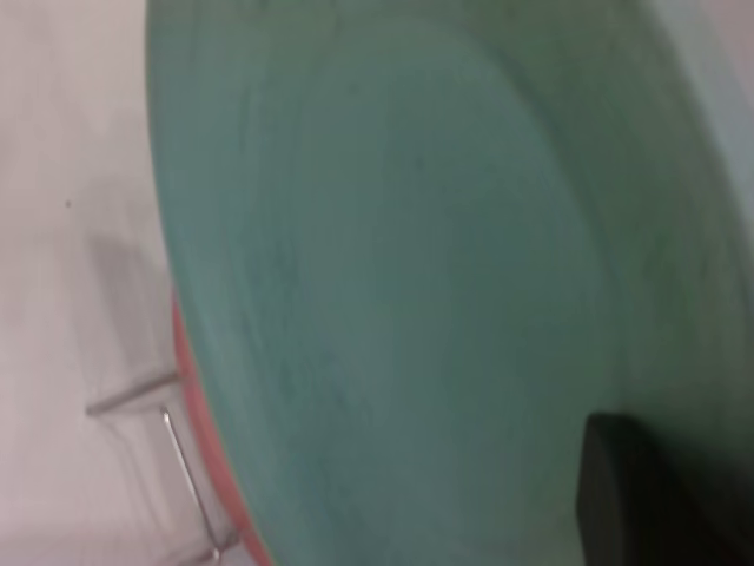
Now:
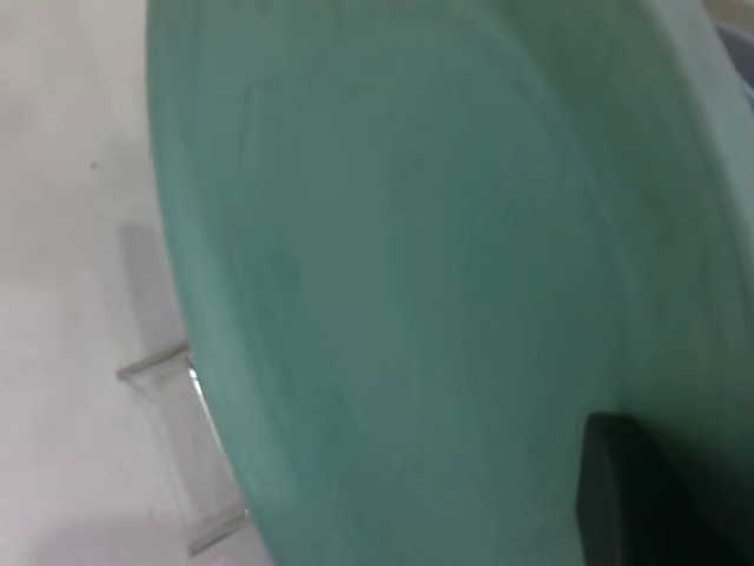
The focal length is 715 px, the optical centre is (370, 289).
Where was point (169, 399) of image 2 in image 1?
[138, 434]
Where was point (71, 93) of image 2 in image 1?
[53, 132]
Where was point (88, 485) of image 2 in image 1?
[57, 518]
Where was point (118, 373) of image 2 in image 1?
[88, 409]
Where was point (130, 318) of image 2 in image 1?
[103, 354]
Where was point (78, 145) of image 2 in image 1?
[58, 183]
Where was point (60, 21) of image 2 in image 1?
[45, 61]
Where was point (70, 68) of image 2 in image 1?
[52, 108]
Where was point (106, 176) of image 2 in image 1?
[85, 214]
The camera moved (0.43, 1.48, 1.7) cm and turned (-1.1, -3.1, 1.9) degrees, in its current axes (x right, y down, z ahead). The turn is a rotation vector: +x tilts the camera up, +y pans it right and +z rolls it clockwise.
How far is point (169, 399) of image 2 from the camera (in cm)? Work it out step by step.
Match in image 1: (138, 434)
Lens distortion: small
Without the rotation = (138, 434) rotated by (1.1, 3.1, -1.9) degrees = (185, 424)
Shift in y = 424 − 399 = 25 px
Pixels from centre = 424 − 289 = 135 px
Depth = (focal length × move down − pixels from centre × move ahead) / shift = (715 × 1.48 − 135 × 1.7) / 25 = (1058.2 − 229.5) / 25 = 828.7 / 25 = 33.1 cm
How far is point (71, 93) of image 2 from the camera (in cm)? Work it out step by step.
Match in image 1: (53, 132)
Lens distortion: small
Without the rotation = (53, 132) rotated by (1.1, 3.1, -1.9) degrees = (92, 131)
Shift in y = 131 − 93 = 38 px
Pixels from centre = 131 − 289 = -158 px
Depth = (focal length × move down − pixels from centre × move ahead) / shift = (715 × 1.48 − (-158) × 1.7) / 38 = (1058.2 − (-268.6)) / 38 = 1326.8 / 38 = 34.9 cm
